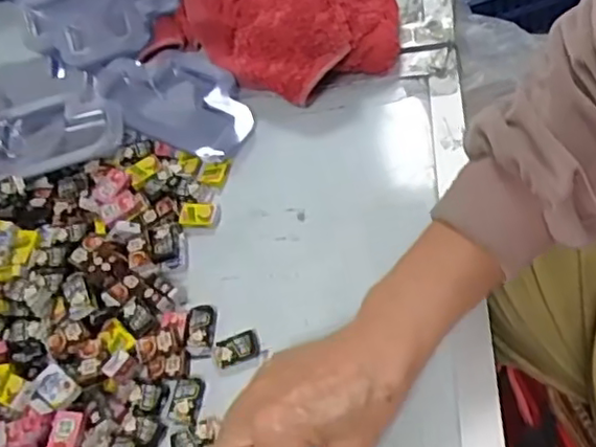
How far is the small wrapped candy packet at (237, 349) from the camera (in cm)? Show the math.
Endpoints: (214, 359), (259, 341)
Real span ≈ 3.1 cm
Span in pixels = sqrt((259 - 214)^2 + (359 - 341)^2) = 48 px
Focal length ≈ 650 px
Distance = focal length * real span / span in pixels = 650 * 3.1 / 48 = 42.0 cm
